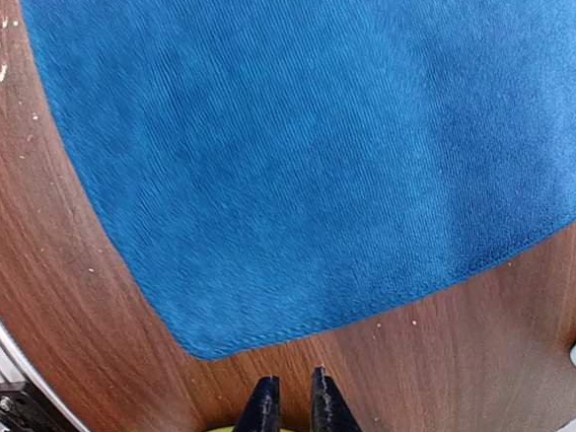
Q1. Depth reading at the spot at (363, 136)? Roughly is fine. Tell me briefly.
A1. Roughly 114mm.

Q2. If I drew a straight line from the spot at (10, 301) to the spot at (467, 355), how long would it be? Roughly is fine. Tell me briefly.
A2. It comes to 254mm.

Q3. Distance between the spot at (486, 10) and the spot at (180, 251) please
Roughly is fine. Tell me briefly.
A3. 156mm or so.

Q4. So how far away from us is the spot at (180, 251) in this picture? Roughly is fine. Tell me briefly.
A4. Somewhere near 128mm.

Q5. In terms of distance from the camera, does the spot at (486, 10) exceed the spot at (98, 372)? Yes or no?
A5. no

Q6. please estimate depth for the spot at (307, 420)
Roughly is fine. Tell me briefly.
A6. Somewhere near 166mm.

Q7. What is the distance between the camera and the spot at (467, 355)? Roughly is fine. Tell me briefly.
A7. 155mm.

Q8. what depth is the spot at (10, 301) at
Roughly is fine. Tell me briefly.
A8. 137mm, roughly.

